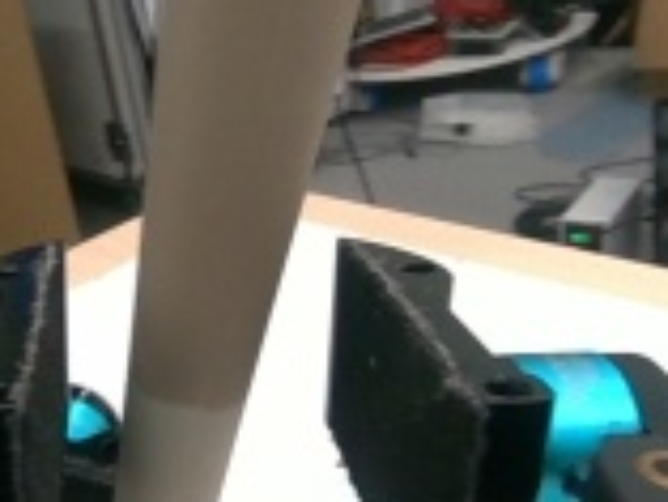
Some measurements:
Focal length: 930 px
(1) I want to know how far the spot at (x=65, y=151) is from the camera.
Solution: 8.2 feet
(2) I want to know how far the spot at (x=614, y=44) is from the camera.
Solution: 11.3 feet
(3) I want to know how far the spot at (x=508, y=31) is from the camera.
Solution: 10.3 feet
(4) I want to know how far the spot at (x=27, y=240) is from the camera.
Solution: 6.9 feet
